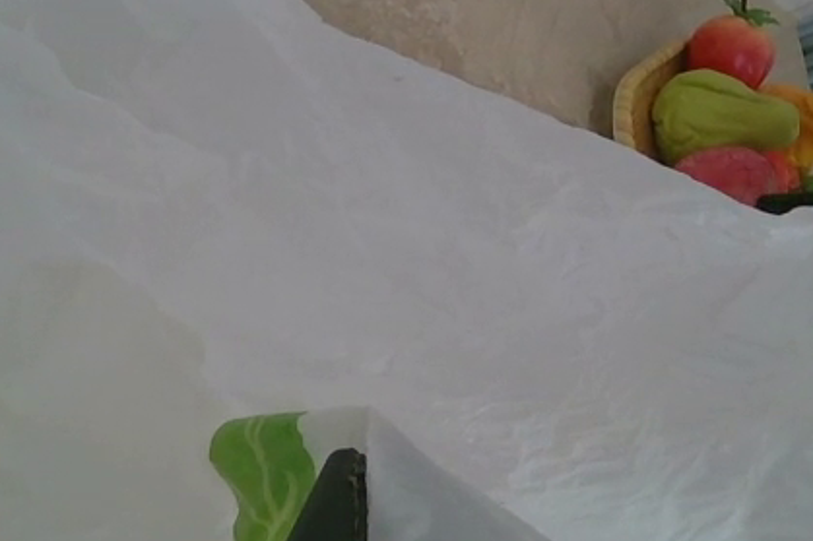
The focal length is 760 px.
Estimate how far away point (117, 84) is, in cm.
26.6
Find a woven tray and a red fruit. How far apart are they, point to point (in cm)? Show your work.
Woven tray: at (647, 78), depth ~ 47.9 cm
Red fruit: at (734, 45), depth ~ 48.4 cm
Offset in the image plane ~ 6.3 cm
Depth offset = 48.4 - 47.9 = 0.5 cm
Total distance = sqrt(offset in the image plane**2 + depth offset**2) = sqrt(6.3**2 + 0.5**2) = 6.3 cm
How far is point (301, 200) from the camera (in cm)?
30.3
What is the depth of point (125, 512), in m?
0.233
